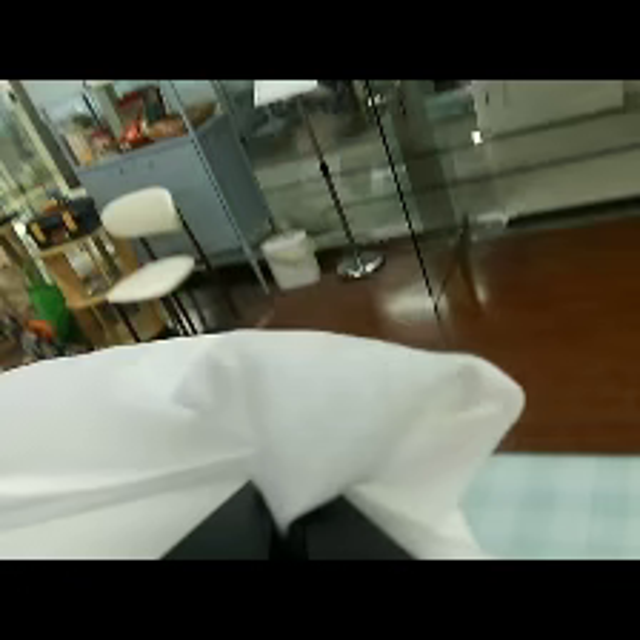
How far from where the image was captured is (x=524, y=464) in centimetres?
95.8

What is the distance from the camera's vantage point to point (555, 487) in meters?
0.90

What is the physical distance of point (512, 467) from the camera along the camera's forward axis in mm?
962

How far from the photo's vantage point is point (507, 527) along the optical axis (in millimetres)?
882

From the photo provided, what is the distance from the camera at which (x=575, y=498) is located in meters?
0.88

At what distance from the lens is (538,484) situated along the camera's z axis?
91.9 cm

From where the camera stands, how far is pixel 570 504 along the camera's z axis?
2.864 ft

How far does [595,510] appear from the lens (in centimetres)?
85.1
